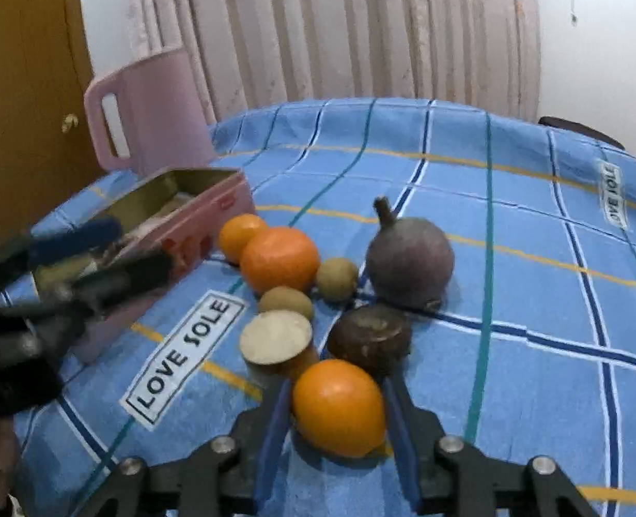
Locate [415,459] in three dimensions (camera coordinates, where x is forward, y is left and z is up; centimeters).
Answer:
(6.6, -2.5, -5.0)

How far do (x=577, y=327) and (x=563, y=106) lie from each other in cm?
255.4

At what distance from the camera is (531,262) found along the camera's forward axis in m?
0.183

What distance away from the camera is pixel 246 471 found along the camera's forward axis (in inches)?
2.53

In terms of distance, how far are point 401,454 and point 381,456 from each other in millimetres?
36

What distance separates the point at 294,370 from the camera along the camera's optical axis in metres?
0.121

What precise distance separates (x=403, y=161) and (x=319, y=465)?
1.070ft

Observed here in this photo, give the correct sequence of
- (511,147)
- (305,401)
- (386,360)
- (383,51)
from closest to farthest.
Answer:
1. (305,401)
2. (386,360)
3. (511,147)
4. (383,51)

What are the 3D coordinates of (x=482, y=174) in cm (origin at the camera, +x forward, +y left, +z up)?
(30.2, -17.5, 9.7)

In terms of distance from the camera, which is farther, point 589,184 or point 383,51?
point 383,51

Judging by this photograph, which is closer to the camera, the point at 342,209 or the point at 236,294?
the point at 236,294

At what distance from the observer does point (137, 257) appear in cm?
10.5

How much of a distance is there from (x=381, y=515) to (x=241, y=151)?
1.642 feet

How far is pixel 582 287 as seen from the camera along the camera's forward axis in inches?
6.14

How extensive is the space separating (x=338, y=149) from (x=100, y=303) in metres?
0.361

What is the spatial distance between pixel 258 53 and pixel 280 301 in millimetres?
1121

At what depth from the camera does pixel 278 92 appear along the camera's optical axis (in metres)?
1.041

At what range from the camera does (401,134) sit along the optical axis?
0.367 meters

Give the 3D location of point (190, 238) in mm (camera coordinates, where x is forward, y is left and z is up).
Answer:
(228, 97, 17)

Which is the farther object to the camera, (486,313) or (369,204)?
(369,204)

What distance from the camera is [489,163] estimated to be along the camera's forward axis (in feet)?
1.019

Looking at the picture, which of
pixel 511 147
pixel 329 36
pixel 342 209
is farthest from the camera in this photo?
pixel 329 36

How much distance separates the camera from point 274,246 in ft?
0.597
